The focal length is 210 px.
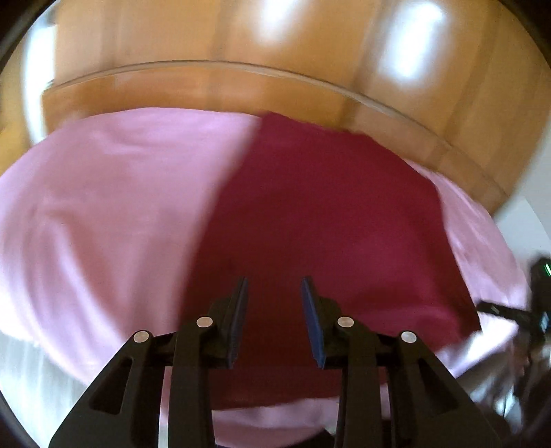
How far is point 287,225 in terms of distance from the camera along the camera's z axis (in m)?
0.248

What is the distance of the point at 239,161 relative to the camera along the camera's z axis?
1.053 feet

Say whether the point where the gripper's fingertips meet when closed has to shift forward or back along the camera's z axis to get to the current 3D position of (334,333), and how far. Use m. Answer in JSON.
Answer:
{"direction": "back", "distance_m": 0.062}

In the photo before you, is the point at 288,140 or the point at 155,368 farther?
the point at 288,140

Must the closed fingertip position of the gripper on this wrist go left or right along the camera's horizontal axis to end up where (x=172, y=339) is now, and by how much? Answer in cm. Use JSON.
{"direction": "left", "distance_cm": 3.8}

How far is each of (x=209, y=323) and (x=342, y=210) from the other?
0.764 ft

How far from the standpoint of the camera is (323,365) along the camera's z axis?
2.40 inches

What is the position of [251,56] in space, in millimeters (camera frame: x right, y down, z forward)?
(-61, -426, 397)

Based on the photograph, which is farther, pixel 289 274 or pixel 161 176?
pixel 161 176

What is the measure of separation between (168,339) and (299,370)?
136 mm

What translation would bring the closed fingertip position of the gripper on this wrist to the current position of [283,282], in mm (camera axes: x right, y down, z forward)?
(7, 19, 73)

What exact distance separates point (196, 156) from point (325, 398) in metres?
0.370

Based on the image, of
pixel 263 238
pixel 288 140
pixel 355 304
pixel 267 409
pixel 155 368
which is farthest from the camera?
pixel 288 140

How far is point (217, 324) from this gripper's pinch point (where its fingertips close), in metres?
0.064

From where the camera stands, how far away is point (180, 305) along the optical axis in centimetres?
16.9

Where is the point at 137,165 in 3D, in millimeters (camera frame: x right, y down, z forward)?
(-221, -99, 273)

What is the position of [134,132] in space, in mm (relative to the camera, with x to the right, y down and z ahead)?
(-291, -196, 329)

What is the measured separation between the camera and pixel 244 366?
0.148 meters

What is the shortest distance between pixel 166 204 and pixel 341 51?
20.81 inches

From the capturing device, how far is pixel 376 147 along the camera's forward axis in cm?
37.2

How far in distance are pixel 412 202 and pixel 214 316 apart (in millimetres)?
347

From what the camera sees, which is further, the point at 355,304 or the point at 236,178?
the point at 236,178

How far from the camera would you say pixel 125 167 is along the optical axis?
263mm

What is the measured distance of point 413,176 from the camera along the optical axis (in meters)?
0.337

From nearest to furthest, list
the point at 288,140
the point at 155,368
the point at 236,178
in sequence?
the point at 155,368 → the point at 236,178 → the point at 288,140

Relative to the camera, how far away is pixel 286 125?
1.305ft

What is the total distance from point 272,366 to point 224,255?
0.394 feet
